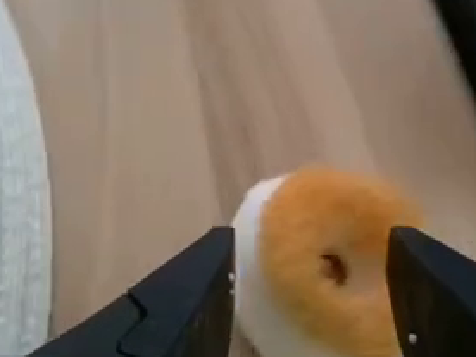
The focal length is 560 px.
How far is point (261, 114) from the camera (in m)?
0.153
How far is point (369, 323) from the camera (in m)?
0.111
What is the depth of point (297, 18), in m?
0.175
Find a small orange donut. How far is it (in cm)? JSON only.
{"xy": [331, 212], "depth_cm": 11.9}
